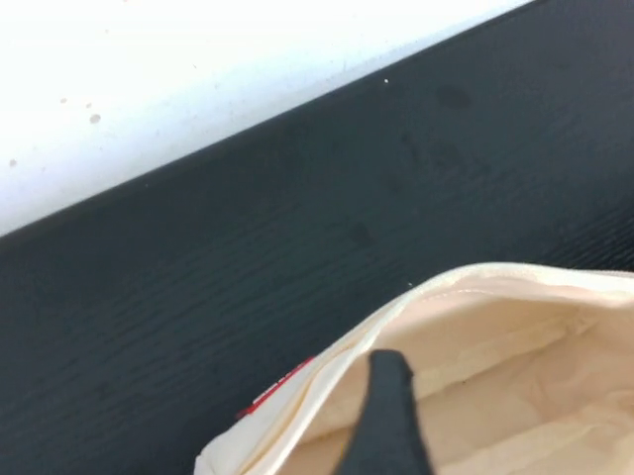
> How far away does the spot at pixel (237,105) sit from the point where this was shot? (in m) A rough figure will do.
0.33
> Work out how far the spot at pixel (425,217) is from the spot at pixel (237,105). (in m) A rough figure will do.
0.12
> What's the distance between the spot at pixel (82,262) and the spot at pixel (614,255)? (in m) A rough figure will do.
0.28
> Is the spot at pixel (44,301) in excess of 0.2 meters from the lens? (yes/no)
yes
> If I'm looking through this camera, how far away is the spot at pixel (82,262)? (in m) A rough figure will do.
0.29
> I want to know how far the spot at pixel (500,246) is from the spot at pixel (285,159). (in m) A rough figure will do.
0.13
